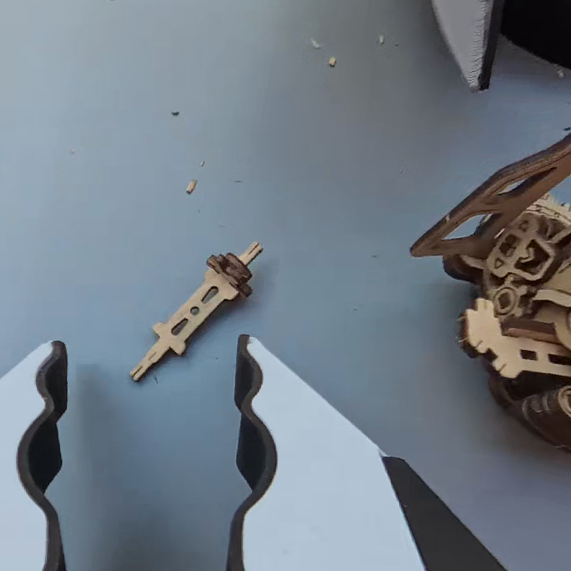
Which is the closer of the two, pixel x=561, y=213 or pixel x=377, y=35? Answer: pixel x=561, y=213
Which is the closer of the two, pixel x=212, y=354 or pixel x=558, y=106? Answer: pixel x=212, y=354
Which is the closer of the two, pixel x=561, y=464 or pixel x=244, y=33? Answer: pixel x=561, y=464
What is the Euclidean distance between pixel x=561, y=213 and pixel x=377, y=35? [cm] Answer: 8.3 cm
